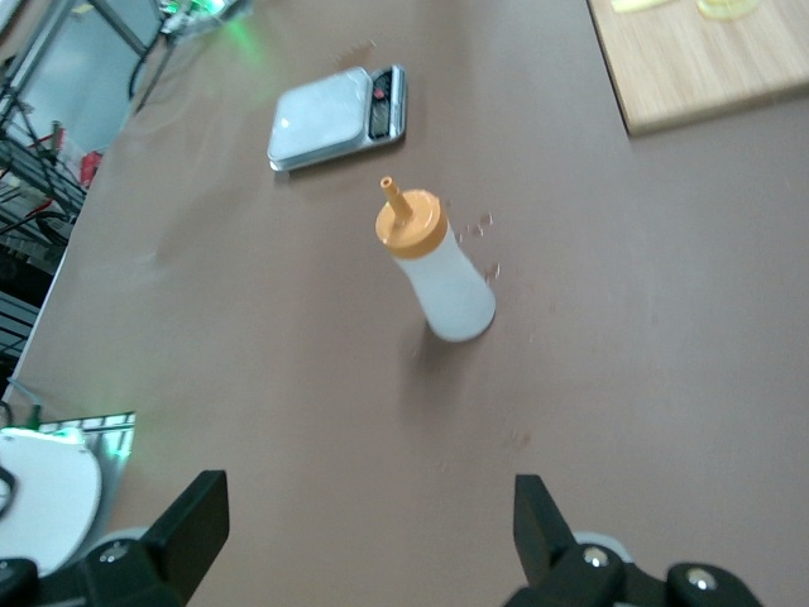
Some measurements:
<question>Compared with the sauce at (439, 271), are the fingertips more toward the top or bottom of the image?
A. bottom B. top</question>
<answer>A.</answer>
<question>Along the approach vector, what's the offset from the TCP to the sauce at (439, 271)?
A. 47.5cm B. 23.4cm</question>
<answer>B.</answer>
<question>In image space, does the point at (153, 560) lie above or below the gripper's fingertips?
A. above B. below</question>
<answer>B.</answer>
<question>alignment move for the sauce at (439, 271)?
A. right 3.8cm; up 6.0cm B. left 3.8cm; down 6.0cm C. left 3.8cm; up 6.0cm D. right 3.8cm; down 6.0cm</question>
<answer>A.</answer>
